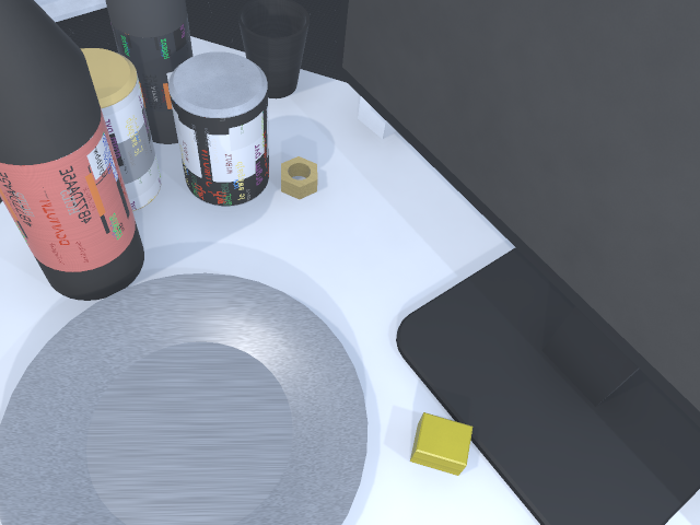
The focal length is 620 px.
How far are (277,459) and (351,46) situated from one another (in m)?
0.312

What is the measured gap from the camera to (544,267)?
41.8 cm

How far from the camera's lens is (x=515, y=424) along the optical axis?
44.3cm

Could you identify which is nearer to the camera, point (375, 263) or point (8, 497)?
point (8, 497)

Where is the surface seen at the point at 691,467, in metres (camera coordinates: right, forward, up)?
(0.240, 0.438, -0.144)

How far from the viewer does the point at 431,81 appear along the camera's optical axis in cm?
42.5

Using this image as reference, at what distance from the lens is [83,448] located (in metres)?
0.412

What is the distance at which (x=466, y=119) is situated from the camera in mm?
414

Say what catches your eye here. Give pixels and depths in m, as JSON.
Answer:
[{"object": "nut", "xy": [298, 185], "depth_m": 0.542}, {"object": "block", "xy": [441, 444], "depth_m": 0.415}, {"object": "plate", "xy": [186, 413], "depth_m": 0.432}, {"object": "can", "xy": [222, 127], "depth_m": 0.463}]

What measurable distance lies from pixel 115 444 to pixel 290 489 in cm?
12.1

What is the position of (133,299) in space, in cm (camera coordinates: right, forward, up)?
(-16.1, 46.4, -2.7)

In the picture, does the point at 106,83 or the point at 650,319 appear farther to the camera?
the point at 106,83

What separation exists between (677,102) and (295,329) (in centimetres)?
28.9

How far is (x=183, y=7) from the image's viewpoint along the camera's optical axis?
490mm

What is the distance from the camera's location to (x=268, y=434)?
42.9cm

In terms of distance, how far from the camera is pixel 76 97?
347 millimetres

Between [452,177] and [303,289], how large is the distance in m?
0.148
